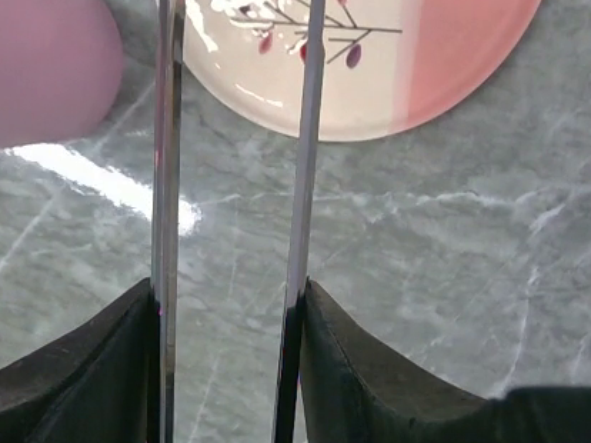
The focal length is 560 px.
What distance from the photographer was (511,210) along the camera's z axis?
321 mm

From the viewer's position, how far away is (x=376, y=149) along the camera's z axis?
1.063 feet

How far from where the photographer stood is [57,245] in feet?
1.189

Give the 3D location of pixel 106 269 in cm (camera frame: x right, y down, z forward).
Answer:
(-12.5, 3.1, 36.1)

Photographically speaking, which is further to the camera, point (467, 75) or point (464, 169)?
point (464, 169)

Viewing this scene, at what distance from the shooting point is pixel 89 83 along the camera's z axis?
0.301 m

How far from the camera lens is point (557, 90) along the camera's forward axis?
30.7 cm

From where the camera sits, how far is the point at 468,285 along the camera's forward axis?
33.2 cm

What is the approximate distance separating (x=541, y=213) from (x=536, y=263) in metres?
0.028

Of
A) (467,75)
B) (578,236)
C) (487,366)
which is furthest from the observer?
(487,366)

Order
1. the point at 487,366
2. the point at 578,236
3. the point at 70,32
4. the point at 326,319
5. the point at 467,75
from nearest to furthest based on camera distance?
1. the point at 326,319
2. the point at 70,32
3. the point at 467,75
4. the point at 578,236
5. the point at 487,366

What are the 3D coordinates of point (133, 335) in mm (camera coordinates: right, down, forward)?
(-33, 23, 110)

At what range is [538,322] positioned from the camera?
0.331 m

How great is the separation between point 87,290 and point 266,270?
12.3 centimetres

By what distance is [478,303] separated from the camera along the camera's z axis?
334 mm

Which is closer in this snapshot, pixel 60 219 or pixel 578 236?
pixel 578 236

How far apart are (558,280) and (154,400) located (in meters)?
0.267

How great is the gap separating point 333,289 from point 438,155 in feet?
0.326

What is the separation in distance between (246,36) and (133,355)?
9.50 inches

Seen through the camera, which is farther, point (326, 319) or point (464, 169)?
point (464, 169)

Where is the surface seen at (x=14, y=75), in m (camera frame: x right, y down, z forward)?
(-0.122, -0.064, 0.233)

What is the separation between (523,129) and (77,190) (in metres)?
0.267

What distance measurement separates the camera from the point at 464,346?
34.0 cm
